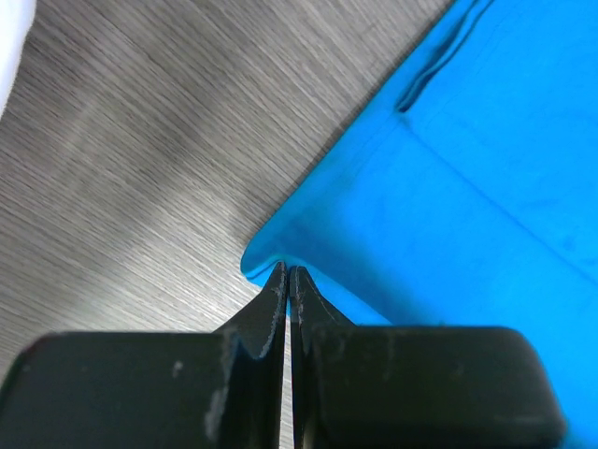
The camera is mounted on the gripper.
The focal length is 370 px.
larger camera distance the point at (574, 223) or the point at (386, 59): The point at (574, 223)
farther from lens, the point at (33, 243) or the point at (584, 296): The point at (584, 296)
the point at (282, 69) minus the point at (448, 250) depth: -59 mm
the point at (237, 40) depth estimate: 163 mm
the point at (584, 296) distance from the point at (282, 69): 278 mm
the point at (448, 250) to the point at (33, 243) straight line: 229 mm
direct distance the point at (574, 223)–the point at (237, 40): 242 mm
